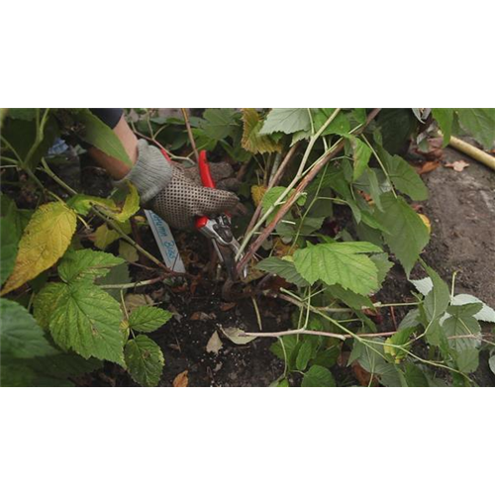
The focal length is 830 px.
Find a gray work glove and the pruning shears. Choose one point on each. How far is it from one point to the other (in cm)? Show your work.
Gray work glove: at (175, 189), depth ≈ 129.3 cm
Pruning shears: at (217, 225), depth ≈ 129.8 cm
Gap across the image ≈ 8.5 cm
Depth gap = 129.8 − 129.3 = 0.5 cm
Straight-line distance = √(gap across the image² + depth gap²) = √(8.5² + 0.5²) = 8.5 cm
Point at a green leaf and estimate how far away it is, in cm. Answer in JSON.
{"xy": [340, 265], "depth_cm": 111.7}
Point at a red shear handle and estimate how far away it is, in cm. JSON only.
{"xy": [205, 182], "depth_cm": 136.4}
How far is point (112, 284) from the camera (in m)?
1.260
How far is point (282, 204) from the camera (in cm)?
122.1
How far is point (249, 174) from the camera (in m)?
1.451
